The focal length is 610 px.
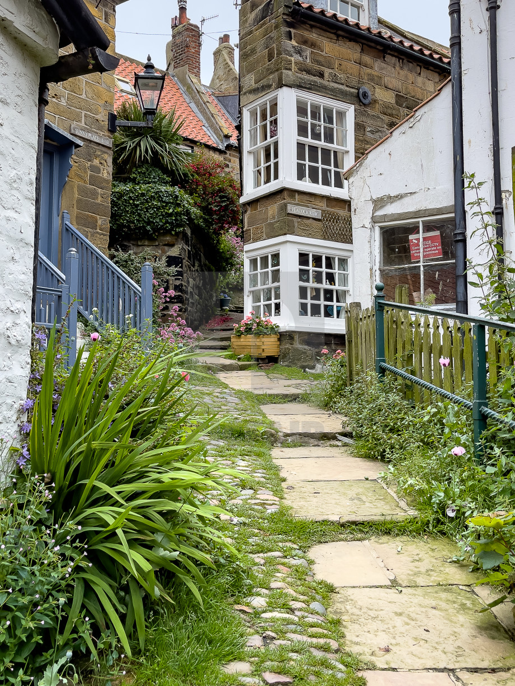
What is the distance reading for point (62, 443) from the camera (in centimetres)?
246

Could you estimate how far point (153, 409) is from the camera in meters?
2.73

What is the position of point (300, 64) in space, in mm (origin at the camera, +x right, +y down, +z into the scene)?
(751, -4874, 10519)

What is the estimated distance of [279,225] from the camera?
1041cm

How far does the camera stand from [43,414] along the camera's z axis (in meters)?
2.47

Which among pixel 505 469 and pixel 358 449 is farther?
pixel 358 449

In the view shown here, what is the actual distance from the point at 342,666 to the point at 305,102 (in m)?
10.2

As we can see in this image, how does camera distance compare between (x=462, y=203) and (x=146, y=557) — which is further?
(x=462, y=203)

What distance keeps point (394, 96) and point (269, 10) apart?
295 cm

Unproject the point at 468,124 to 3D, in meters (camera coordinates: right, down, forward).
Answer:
(2.41, -2.50, 6.92)

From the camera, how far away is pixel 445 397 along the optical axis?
13.6ft

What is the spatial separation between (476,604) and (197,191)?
12.5 meters

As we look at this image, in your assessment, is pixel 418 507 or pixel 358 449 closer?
pixel 418 507

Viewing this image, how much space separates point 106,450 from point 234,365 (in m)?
7.70

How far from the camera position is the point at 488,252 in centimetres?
666

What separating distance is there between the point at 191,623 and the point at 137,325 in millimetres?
5715

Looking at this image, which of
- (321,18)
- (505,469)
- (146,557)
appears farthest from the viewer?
(321,18)

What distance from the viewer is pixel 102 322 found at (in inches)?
285

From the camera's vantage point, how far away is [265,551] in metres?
2.97

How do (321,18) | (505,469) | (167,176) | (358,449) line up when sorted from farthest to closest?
1. (167,176)
2. (321,18)
3. (358,449)
4. (505,469)

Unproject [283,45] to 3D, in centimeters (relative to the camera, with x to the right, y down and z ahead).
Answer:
(44, -511, 1032)

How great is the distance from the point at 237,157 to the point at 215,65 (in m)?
8.03

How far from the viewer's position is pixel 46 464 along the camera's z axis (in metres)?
2.44
